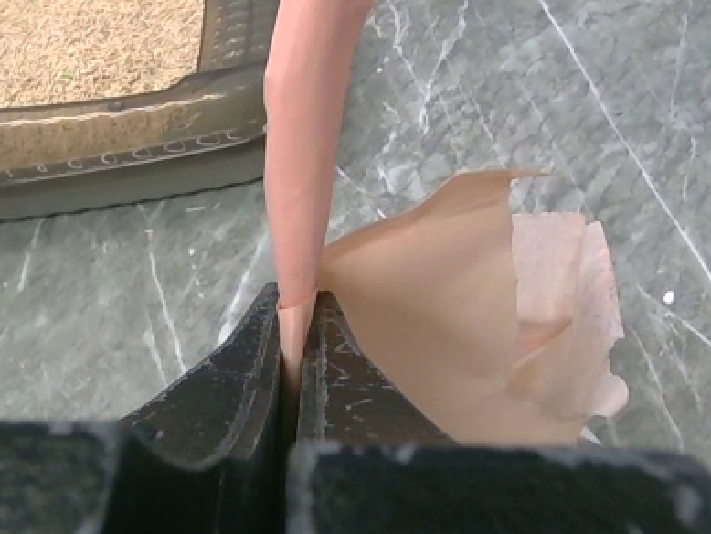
Is the spot at x=306, y=313 nearer the camera than the spot at x=556, y=138 is?
Options: Yes | No
Yes
Can you tell me which is farther away, the spot at x=510, y=149 or the spot at x=479, y=330?
Options: the spot at x=479, y=330 | the spot at x=510, y=149
the spot at x=510, y=149
Range to the spot at x=136, y=315?
Options: 16 inches | 10 inches
16 inches
Taking depth into account, what's the distance between the spot at x=510, y=149 and the spot at x=136, y=315?
Options: 34 inches | 9 inches | 5 inches | 18 inches
9 inches
